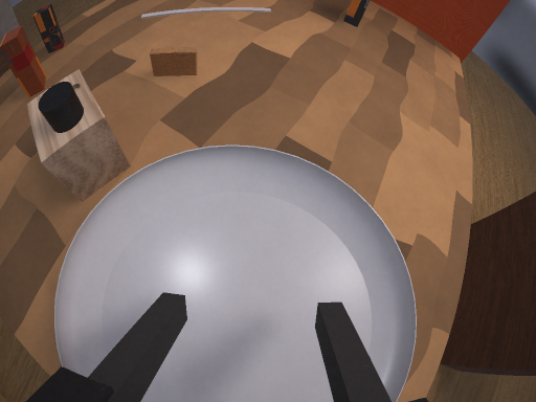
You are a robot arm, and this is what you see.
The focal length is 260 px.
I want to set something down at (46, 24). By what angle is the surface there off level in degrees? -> 90 deg
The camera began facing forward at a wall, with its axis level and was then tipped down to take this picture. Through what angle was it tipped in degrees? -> 65 deg
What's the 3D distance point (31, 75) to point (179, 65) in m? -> 0.205 meters
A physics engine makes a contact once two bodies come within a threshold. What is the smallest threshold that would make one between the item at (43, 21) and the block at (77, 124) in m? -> 0.215 meters
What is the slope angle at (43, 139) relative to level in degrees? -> 0 deg
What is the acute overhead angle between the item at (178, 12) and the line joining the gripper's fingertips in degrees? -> 14 deg
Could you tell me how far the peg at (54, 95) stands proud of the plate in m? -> 0.023 meters
